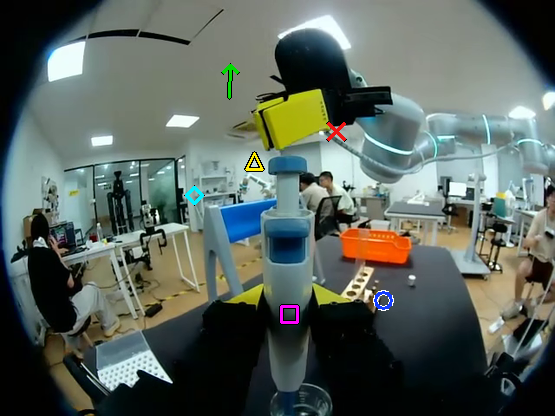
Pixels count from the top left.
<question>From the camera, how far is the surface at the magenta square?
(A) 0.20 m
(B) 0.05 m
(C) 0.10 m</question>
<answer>C</answer>
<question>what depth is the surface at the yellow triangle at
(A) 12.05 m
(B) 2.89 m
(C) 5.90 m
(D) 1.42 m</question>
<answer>C</answer>
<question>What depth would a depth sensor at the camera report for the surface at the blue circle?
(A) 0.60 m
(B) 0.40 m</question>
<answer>B</answer>
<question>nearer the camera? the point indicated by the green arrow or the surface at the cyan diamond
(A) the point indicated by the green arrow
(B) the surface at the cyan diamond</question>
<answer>A</answer>
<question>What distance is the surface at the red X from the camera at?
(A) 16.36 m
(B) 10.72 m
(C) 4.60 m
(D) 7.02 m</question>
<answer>C</answer>
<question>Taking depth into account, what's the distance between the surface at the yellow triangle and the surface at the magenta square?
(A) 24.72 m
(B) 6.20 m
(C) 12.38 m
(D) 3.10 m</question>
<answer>B</answer>
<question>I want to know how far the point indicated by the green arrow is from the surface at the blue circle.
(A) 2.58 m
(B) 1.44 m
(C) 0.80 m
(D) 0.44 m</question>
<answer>A</answer>
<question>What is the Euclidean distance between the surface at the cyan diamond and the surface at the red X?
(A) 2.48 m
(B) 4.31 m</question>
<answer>B</answer>
